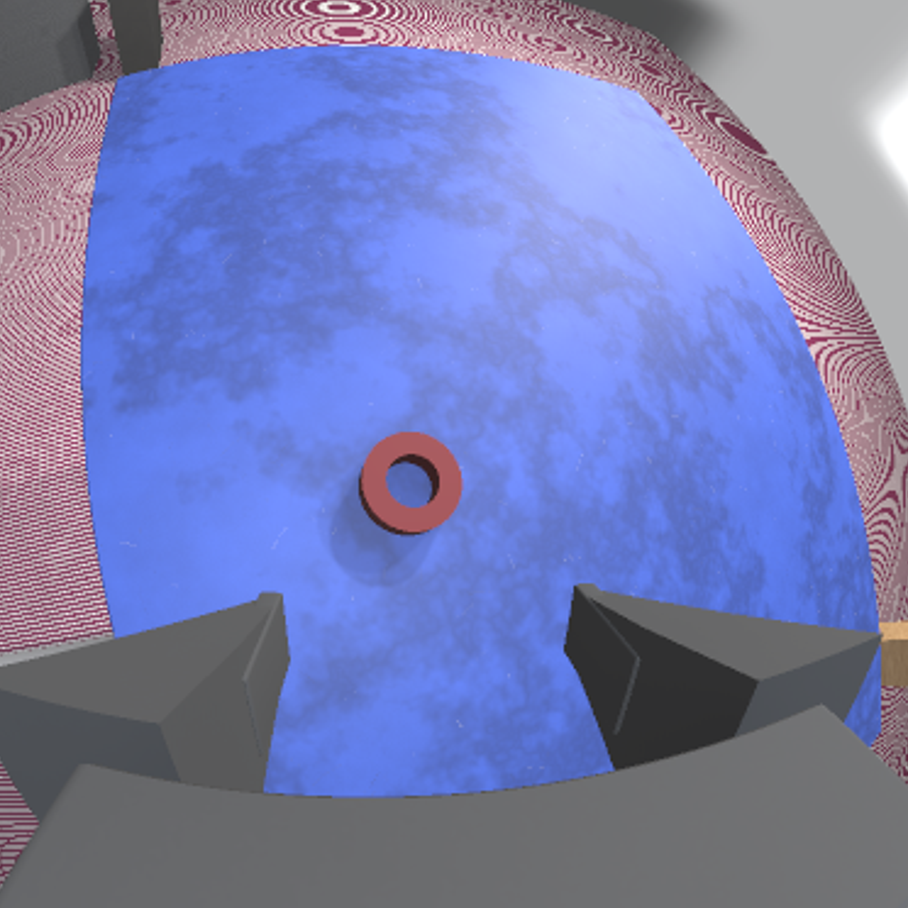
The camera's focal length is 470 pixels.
- What's the fingertip-to-target distance if the target is the roll of tape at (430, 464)?
- 18.9 centimetres
- How far ahead along the tool axis is the spot at (320, 691) from the TCP?
- 13.3 centimetres
- Identify whether the spot at (320, 691) is left or right of the gripper in the image.
- Left
- The spot at (518, 728) sits on which side of the fingers, left or right?
- Right
- Using the camera on my hand, how far up or down is the spot at (518, 728) from where I point?
- Down 16.3 centimetres
